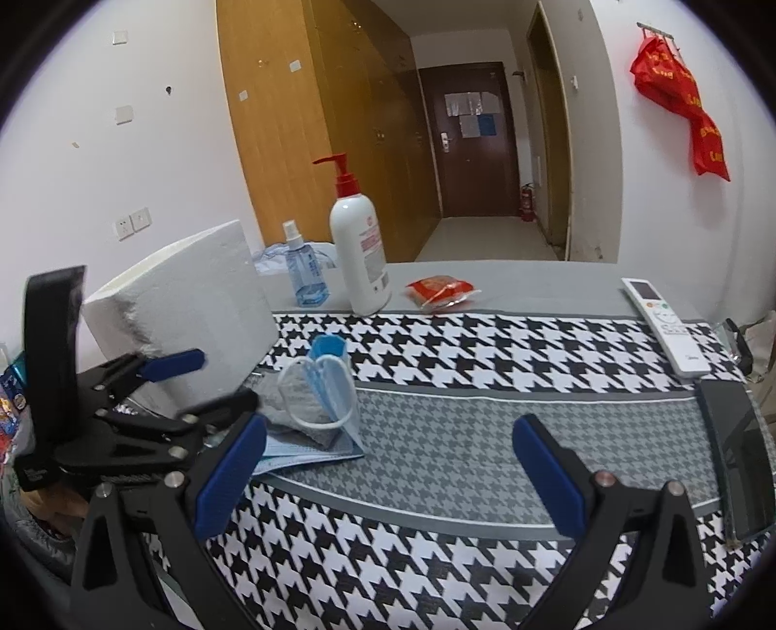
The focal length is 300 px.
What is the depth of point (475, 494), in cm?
16.2
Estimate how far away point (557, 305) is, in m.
0.32
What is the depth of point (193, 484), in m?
0.06
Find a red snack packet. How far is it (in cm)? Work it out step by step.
Pixel: (440, 291)
Opposite edges: (412, 298), (471, 284)
Span in the image = sqrt((471 - 412)^2 + (298 - 284)^2) = 61 px
True span: about 7.5 cm
Distance = focal length * true span / span in the image = 300 * 7.5 / 61 = 36.9 cm
